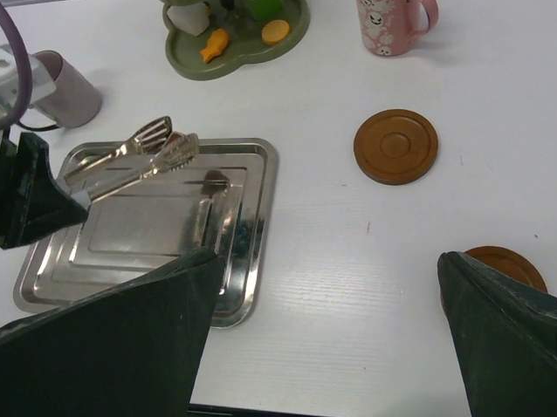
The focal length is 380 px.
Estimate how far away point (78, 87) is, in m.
0.579
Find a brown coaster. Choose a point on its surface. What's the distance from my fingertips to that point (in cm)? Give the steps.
Where the fingertips would meet: pixel (328, 252), depth ≈ 14.9 cm
Brown coaster: pixel (395, 142), depth ≈ 49.4 cm
Forward = object depth - fingertip depth = 49.4 - 14.9 = 34.5 cm
Right of the fingertips ≈ 8.2 cm
Down from the fingertips ≈ -10.1 cm
Straight-line distance = √(forward² + right² + down²) = √(34.5² + 8.2² + (-10.1)²) = 36.9 cm
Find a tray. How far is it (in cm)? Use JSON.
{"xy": [200, 207], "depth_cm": 51.5}
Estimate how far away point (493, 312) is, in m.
0.099
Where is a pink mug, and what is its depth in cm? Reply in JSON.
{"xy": [388, 15], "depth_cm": 48.7}
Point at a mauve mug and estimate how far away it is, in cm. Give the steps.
Position in the image: (72, 106)
Edge pixels: (40, 111), (77, 71)
Span in the image = √((77 - 40)² + (111 - 71)²) = 54 px
Actual span ≈ 8.1 cm
Distance from the camera = focal length · actual span / span in the image = 380 · 8.1 / 54 = 57.0 cm
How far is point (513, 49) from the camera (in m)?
0.527
